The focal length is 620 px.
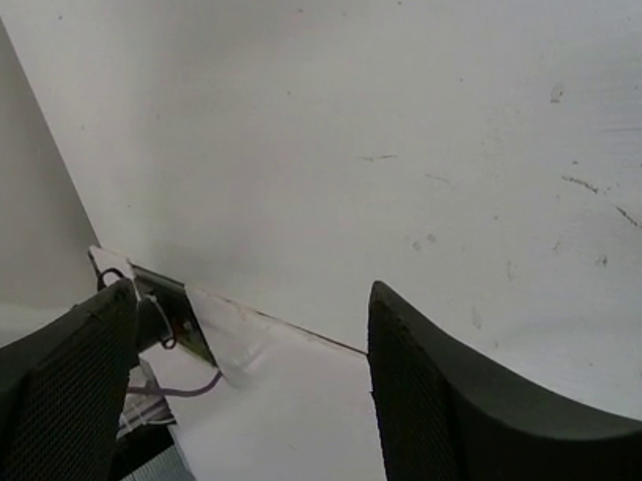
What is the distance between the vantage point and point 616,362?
0.296 meters

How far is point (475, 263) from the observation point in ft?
1.106

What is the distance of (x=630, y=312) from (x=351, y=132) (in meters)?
0.175

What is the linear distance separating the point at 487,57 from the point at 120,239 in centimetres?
72.8

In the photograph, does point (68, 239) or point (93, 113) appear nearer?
point (93, 113)

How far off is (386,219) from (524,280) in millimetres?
95

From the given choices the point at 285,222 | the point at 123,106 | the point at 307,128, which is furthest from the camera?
the point at 123,106

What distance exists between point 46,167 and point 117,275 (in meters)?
0.230

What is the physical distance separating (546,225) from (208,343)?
1.793ft

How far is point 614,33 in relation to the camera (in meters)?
0.227

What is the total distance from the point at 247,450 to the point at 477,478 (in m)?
0.829

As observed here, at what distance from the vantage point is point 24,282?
3.337ft

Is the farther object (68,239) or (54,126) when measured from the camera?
(68,239)

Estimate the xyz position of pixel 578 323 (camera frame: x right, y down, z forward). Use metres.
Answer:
(0.122, 0.039, 0.302)

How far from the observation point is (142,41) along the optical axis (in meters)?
0.533

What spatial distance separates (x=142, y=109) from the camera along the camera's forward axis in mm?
603

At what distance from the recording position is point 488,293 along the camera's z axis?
13.38 inches

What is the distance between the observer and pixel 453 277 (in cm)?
35.5

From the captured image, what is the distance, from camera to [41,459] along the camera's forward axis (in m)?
0.088

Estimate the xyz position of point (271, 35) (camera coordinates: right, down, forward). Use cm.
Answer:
(-3.2, -12.9, 38.4)

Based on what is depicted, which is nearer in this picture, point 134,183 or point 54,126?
point 134,183

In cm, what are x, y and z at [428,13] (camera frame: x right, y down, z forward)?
(4.9, -10.5, 28.5)

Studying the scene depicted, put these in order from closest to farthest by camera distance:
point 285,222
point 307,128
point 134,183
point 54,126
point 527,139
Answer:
1. point 527,139
2. point 307,128
3. point 285,222
4. point 134,183
5. point 54,126
